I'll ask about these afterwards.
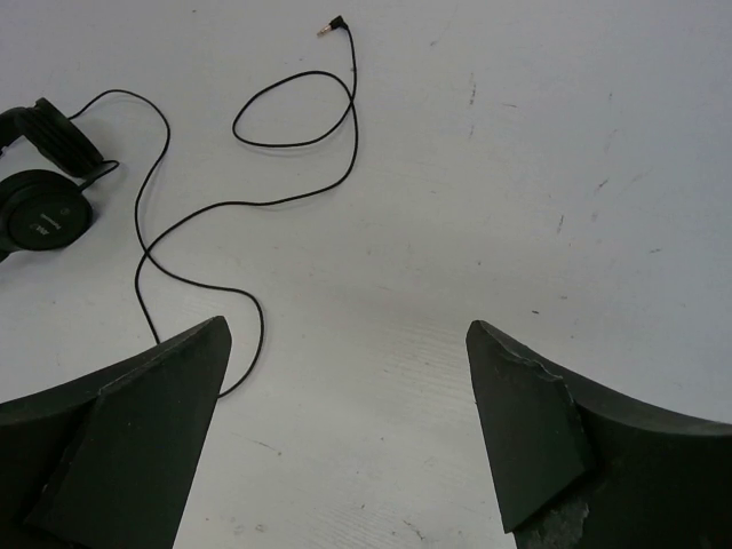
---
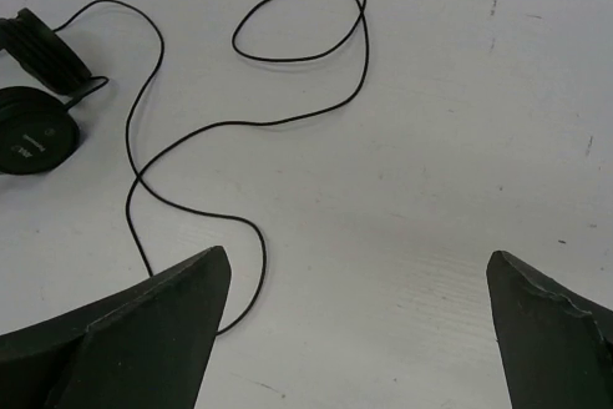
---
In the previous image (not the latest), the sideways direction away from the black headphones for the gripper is right.
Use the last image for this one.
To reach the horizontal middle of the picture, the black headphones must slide right.
